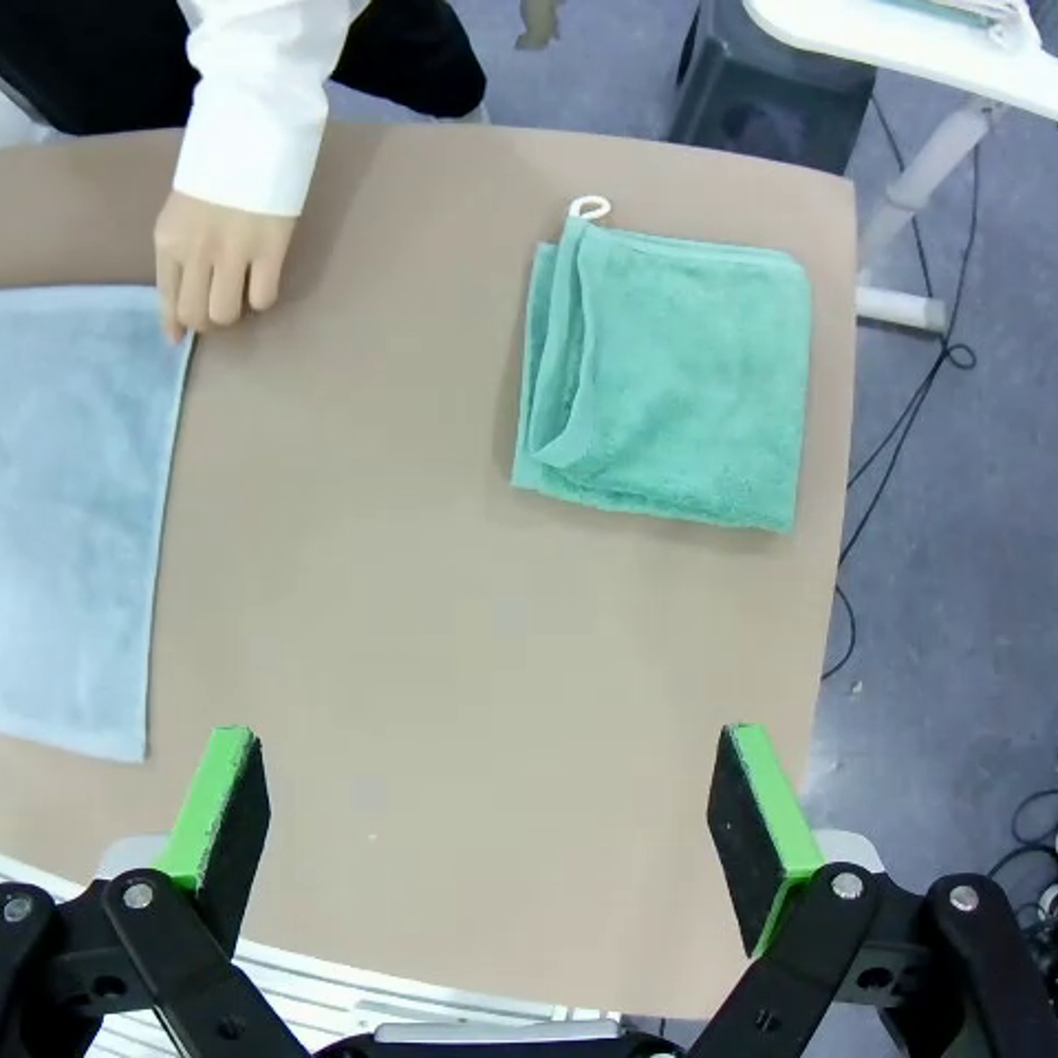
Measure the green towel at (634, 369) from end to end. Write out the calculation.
Actual size ~ 17.7 cm
Endpoints: (525, 355), (805, 392)
Apparent size = sqrt((805 - 525)**2 + (392 - 355)**2) = 282 px
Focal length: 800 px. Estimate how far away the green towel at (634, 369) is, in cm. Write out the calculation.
Distance from the camera = focal length * actual size / apparent size = 800 * 17.7 / 282 = 50.2 cm
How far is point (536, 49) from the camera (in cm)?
142.3
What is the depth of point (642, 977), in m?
0.480
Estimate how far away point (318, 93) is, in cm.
43.4
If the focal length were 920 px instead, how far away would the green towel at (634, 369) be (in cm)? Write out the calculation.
Distance from the camera = focal length * actual size / apparent size = 920 * 17.7 / 282 = 57.7 cm
